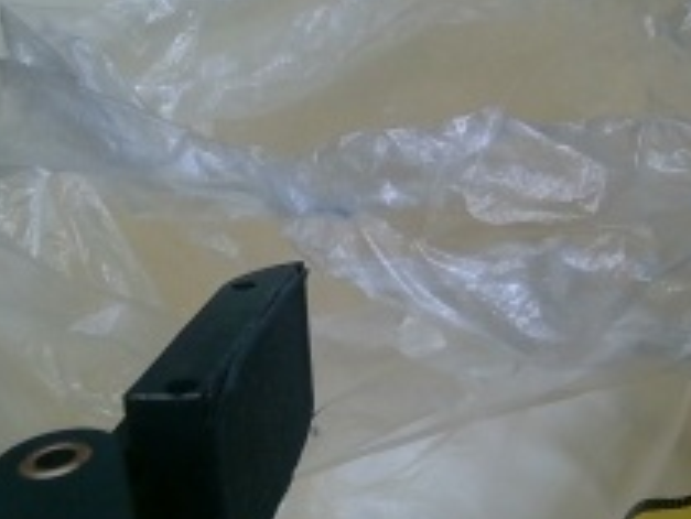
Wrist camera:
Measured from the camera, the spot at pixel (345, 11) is 16 cm away.
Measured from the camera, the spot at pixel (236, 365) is 8 cm away.
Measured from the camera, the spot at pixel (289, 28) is 15 cm away.
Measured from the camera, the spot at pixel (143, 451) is 7 cm away.
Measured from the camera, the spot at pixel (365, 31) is 16 cm away.
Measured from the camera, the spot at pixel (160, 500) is 7 cm away.
